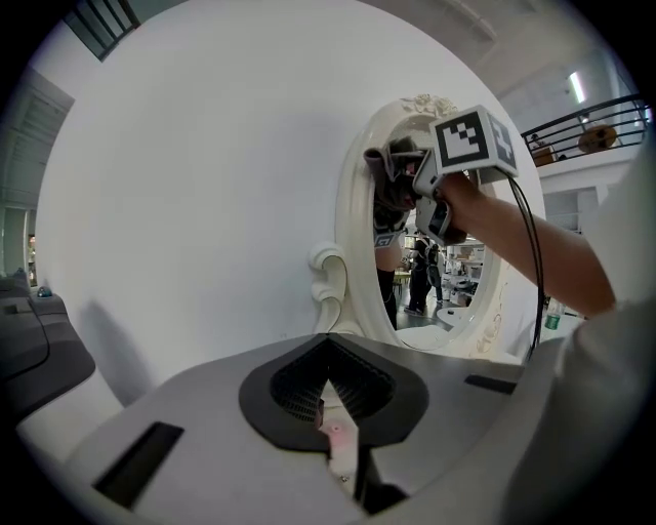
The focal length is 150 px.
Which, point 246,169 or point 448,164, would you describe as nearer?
point 448,164

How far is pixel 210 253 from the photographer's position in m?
0.217

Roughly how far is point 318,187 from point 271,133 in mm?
128

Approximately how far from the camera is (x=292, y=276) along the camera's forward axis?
25.5 cm

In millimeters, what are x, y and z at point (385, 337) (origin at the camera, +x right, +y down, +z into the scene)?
(102, 134, 242)

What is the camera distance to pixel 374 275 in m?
0.230

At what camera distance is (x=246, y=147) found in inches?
8.21

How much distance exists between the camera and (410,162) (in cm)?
18.2

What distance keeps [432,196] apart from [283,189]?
215 mm

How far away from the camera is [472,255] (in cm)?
347.7

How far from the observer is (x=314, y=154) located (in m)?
0.234

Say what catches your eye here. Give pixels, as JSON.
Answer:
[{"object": "mirror", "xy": [354, 241]}]

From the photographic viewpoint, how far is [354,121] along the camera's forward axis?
0.235m

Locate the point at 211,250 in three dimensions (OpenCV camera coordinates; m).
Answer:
(-0.187, -0.016, 0.217)

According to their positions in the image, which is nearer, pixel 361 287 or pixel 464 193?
pixel 464 193

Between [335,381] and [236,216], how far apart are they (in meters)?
0.252

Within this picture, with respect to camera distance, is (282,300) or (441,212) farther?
(282,300)

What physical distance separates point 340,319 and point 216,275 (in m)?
0.216
